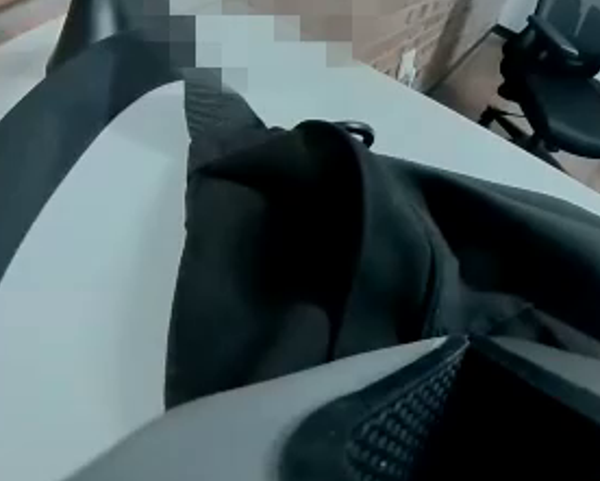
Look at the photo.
What's the depth of point (227, 68) in this frame (centimetres)? Return JSON.
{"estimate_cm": 19.8}
What is the depth value of point (425, 35) (centimetres)? Return JSON.
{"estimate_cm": 87.5}
Depth-wise, which is further back, point (527, 9) or point (179, 96)? Return JSON.
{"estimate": "point (527, 9)"}
What's the distance between point (425, 35) and point (179, 96) (centimetres)? Return JSON.
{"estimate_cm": 100.1}
Is point (577, 238) or is point (475, 162) the farther one from the camera? Return JSON.
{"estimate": "point (475, 162)"}
Tell me how far into the scene point (583, 79) sits, measured from the camera. Give it in centimetres. Return JSON.
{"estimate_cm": 81.7}
Find the distance between point (583, 79) and point (227, 68). Give it in centimetres. Return JSON.
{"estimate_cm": 134.3}
